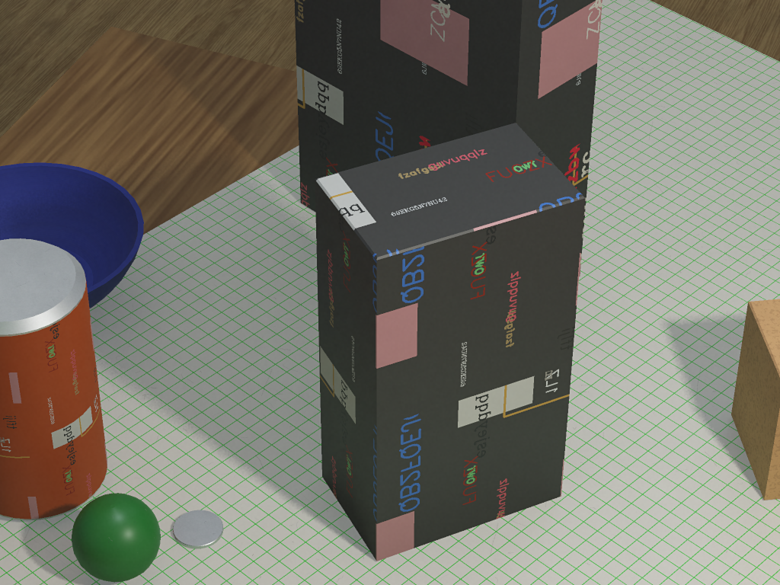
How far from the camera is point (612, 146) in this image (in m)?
1.189

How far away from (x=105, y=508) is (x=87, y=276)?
0.212m

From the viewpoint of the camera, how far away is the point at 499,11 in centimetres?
95.1

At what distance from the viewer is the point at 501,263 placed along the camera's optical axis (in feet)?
2.810

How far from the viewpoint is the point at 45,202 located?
111.2cm

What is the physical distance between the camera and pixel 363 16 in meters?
1.025

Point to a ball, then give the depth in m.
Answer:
[116, 537], 0.901 m

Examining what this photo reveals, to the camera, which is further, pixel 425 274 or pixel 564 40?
pixel 564 40

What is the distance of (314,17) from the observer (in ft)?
3.460

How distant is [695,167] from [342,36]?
0.244m

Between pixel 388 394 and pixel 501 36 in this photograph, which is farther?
pixel 501 36

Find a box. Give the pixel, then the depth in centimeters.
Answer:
[445, 335], 86.7 centimeters

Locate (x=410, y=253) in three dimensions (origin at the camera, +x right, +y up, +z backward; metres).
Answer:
(0.008, 0.016, -0.829)

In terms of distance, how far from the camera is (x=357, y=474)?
92.5 cm

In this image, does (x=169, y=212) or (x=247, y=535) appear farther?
(x=169, y=212)

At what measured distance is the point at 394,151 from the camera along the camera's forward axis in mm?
1060

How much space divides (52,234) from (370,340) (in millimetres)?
312

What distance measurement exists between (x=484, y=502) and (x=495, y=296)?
0.123m

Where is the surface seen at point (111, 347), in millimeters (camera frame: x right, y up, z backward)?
(-143, -28, -1051)
